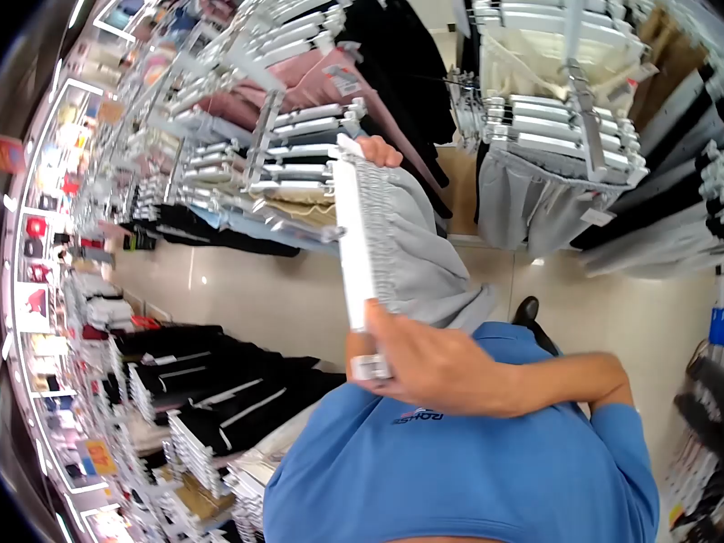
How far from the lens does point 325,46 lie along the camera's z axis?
0.384 metres

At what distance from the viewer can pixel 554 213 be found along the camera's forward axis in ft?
1.765

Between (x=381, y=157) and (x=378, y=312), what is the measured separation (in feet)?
0.708

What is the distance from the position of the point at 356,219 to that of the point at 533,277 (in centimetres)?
140.3

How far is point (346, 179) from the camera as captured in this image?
310 millimetres

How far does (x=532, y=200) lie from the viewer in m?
0.579

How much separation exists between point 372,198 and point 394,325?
0.163 metres

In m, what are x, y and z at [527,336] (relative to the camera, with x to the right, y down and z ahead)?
(0.322, 0.129, 0.464)

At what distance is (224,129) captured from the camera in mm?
645

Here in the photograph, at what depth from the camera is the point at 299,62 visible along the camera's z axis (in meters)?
0.445

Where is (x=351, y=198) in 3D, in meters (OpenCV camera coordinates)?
(-0.013, -0.081, 0.303)

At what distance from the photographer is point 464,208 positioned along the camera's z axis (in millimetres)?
1312

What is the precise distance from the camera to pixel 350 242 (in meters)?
0.277

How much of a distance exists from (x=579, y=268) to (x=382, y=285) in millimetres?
1309

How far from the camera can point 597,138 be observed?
215 millimetres

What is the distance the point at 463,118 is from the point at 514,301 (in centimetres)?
104.1

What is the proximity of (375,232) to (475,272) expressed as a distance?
1.228 metres

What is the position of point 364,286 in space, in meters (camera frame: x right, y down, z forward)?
(0.002, 0.014, 0.269)
